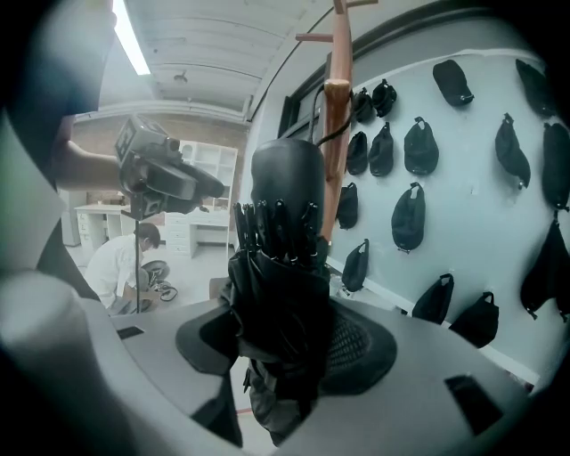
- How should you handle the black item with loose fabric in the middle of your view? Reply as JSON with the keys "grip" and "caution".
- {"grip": "hold it firmly but gently around the bundled part", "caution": "avoid snagging the loose fabric or bending the thin parts"}
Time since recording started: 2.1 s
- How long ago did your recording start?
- The recording started 2.1 seconds ago.
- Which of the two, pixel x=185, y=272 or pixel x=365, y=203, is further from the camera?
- pixel x=185, y=272
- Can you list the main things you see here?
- I see a black item with bundled fabric, a wooden post, black pouch-like items on a pale wall, a hand-held device, white furniture, a ceiling light and a crouching person in white.
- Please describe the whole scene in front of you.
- A black item with gathered fabric is held in the middle of the view, in front of a wooden post. On the right, many black pouch-like items hang on a pale wall. On the left, an arm is near a bulky device, and a person in white crouches on the floor near white furniture.
